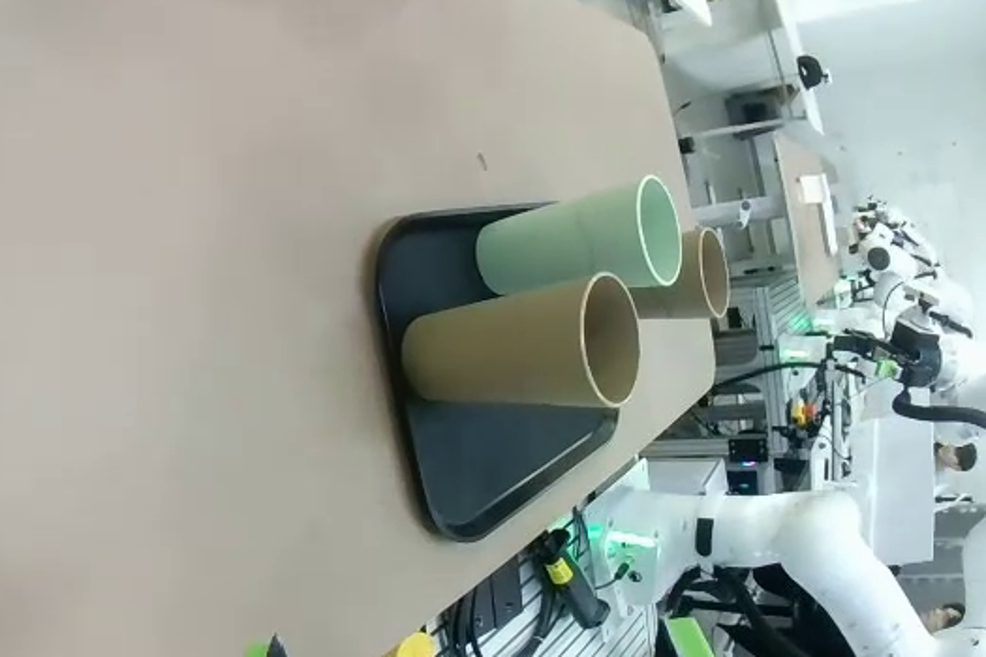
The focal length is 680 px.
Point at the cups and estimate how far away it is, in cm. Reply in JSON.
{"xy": [528, 342], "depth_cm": 41.8}
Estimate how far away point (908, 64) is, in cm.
357.9
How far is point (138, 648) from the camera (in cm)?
33.4
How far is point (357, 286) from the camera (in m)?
0.47
